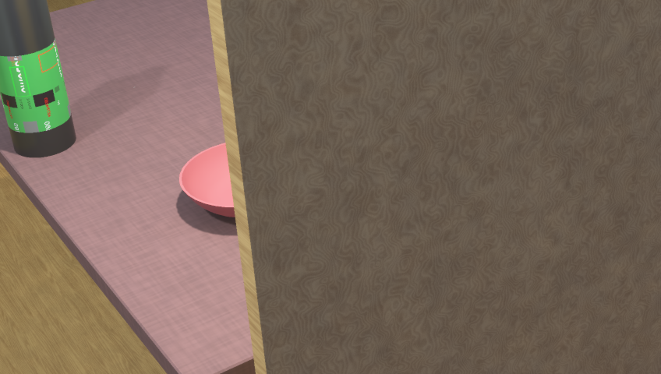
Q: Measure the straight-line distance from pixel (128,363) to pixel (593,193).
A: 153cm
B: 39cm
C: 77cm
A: A
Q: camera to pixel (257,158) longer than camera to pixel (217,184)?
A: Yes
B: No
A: B
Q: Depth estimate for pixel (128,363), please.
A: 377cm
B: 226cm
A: B
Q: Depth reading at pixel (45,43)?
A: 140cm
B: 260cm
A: A
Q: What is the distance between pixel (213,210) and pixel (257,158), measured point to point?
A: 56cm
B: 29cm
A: A
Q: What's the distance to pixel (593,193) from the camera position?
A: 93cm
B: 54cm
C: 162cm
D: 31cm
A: A
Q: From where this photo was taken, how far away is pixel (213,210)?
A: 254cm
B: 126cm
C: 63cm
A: B
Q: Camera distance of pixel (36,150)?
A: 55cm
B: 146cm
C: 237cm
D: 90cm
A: B
